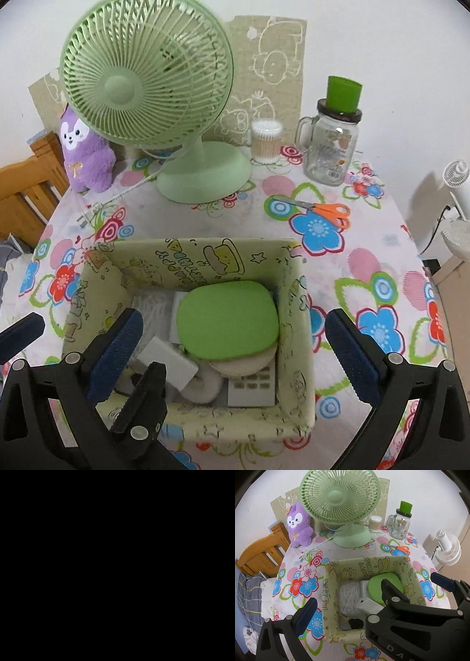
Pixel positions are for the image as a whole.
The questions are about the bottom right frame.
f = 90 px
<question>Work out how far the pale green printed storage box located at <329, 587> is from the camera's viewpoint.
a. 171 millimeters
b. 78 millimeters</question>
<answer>a</answer>
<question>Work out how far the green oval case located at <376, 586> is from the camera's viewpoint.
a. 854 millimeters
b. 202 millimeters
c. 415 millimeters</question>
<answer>b</answer>
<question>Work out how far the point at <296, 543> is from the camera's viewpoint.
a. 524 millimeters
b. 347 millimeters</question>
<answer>b</answer>
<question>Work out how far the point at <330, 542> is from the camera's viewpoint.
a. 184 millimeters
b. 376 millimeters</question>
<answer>b</answer>
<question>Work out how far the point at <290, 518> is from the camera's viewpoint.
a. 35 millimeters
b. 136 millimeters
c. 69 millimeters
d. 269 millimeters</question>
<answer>d</answer>
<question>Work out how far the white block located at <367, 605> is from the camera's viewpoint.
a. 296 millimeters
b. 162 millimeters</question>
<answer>b</answer>
